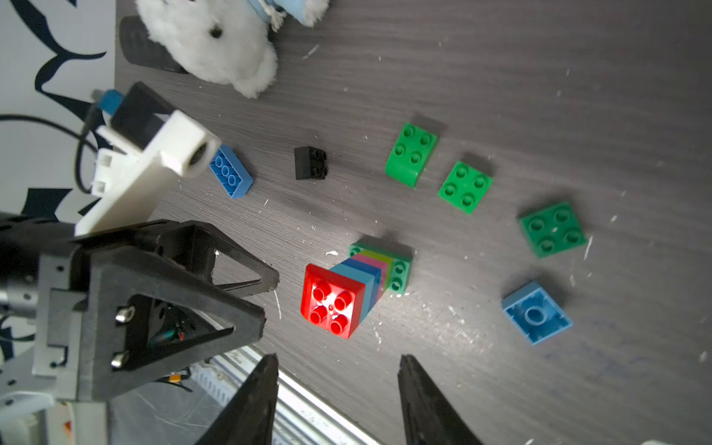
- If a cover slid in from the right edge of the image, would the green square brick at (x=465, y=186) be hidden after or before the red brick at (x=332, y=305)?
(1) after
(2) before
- 2
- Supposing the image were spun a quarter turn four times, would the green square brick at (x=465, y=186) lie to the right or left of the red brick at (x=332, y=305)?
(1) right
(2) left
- 1
